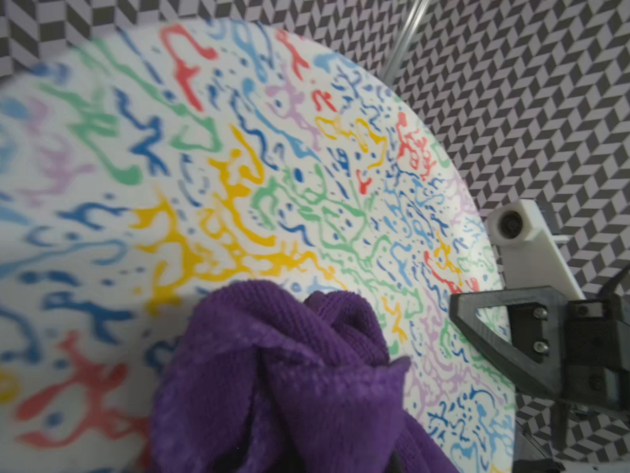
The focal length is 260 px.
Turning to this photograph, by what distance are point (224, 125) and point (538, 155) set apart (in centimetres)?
68.3

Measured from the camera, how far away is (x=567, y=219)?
52.9cm

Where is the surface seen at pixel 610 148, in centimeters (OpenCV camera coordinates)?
(53.8, -15.1, 48.5)

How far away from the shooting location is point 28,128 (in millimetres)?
66

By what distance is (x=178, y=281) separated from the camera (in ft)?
0.262

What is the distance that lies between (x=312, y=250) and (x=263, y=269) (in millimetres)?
26

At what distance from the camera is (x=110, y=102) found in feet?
0.255

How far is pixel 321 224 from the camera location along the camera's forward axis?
0.406 feet

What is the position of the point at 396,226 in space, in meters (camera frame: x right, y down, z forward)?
(0.049, -0.006, 0.158)

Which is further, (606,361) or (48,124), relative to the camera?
(606,361)

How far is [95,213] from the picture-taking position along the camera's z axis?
71mm

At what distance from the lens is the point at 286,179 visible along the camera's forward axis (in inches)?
4.60

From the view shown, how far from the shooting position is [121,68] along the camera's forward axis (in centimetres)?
8.1

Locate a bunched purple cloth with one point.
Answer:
(286, 368)

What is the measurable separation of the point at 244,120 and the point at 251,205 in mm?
33

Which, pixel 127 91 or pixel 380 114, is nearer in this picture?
pixel 127 91

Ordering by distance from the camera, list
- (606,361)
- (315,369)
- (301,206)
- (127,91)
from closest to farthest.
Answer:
(315,369)
(127,91)
(301,206)
(606,361)

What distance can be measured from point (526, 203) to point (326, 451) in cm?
22.6
